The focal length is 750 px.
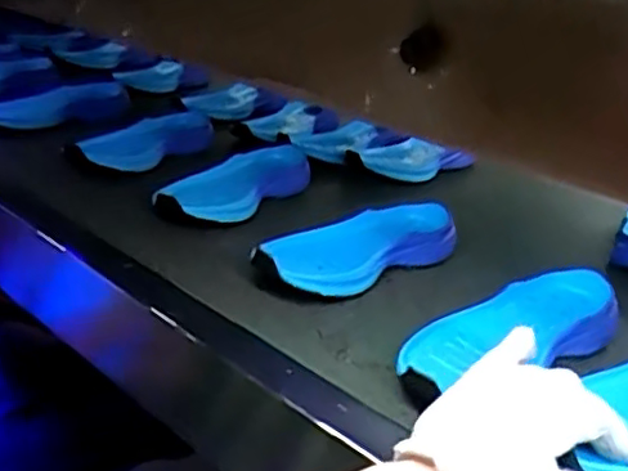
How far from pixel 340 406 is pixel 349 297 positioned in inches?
6.99

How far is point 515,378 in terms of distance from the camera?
1.473ft

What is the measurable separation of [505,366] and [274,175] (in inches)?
19.23

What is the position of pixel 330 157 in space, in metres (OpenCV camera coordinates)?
(0.022, -0.108, 1.035)

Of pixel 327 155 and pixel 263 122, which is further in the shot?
pixel 263 122

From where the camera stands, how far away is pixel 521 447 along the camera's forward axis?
0.413 metres

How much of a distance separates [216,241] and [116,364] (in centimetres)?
16.2

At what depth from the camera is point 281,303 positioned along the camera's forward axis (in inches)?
25.13

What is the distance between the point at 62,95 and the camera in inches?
45.15

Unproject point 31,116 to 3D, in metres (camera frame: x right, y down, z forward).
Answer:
(-0.409, -0.172, 1.092)

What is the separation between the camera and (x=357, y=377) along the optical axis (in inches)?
21.34

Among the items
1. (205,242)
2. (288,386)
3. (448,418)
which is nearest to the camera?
(448,418)

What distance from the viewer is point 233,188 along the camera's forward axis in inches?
32.94

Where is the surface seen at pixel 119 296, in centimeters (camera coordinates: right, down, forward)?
(-16.5, 5.2, 63.9)

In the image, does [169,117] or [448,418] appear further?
[169,117]

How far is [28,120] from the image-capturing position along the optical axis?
3.573 ft

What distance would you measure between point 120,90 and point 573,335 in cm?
82.6

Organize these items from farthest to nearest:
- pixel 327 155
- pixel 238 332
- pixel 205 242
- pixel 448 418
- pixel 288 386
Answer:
pixel 327 155
pixel 205 242
pixel 238 332
pixel 288 386
pixel 448 418

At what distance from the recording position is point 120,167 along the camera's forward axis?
90.0cm

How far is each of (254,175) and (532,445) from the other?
1.813ft

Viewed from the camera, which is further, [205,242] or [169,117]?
[169,117]

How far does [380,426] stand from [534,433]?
11.0cm

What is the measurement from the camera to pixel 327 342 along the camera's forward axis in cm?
58.4
